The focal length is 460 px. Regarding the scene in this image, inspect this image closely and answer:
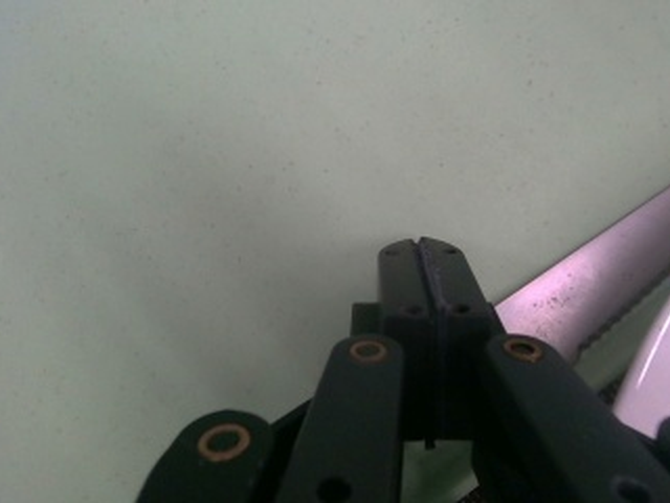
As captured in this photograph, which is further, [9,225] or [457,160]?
[9,225]

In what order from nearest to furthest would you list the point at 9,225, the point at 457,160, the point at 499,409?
the point at 499,409 → the point at 457,160 → the point at 9,225

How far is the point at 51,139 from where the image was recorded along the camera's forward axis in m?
0.135

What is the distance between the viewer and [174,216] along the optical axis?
12.6cm

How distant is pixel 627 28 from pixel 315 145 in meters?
0.082

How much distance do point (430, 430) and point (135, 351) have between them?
0.278ft

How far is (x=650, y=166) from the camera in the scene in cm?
10.1

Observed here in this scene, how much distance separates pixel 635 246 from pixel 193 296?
0.109 metres

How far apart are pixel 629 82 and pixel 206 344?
0.124 meters

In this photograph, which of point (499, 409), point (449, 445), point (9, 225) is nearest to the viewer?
point (499, 409)

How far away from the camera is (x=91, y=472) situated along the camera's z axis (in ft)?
0.408

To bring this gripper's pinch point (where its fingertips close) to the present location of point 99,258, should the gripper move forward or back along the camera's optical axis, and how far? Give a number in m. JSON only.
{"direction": "forward", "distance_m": 0.018}

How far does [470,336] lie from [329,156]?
6.4cm

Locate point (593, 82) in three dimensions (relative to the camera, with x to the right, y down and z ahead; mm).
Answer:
(63, -41, 105)

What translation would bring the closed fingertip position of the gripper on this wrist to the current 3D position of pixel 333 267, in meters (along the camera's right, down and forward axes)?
(-0.019, -0.002, 0.004)

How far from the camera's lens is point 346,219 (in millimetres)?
116

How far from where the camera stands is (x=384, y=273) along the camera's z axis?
0.085 meters

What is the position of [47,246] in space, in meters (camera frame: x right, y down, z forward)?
(-0.079, -0.001, 0.133)

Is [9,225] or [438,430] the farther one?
[9,225]

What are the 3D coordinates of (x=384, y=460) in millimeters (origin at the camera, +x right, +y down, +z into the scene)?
(5, 22, 48)

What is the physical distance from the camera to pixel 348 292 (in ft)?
0.374

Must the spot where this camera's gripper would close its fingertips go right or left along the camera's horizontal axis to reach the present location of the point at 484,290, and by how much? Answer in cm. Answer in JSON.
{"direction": "right", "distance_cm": 1.7}

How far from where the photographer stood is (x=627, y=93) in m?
0.103

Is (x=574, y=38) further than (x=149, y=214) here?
No

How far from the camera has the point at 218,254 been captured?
4.80 inches

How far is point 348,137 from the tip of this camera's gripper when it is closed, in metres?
0.039

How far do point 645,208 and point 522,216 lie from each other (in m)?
0.028
